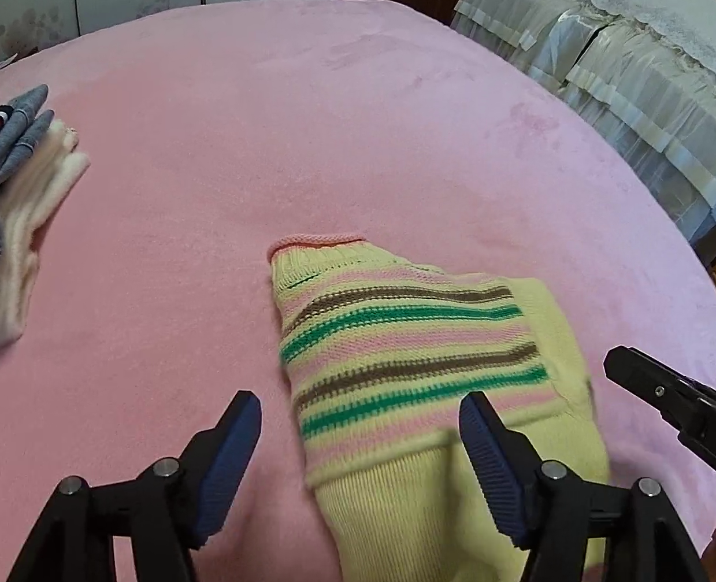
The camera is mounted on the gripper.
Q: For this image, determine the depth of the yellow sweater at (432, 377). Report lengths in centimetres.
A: 16.5 centimetres
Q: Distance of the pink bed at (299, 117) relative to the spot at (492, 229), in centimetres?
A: 26.1 centimetres
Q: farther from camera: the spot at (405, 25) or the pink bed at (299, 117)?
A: the spot at (405, 25)
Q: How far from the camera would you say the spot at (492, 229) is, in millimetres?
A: 320 millimetres
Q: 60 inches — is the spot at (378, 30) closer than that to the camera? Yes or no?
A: yes
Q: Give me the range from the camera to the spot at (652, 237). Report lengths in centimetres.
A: 37.8 centimetres
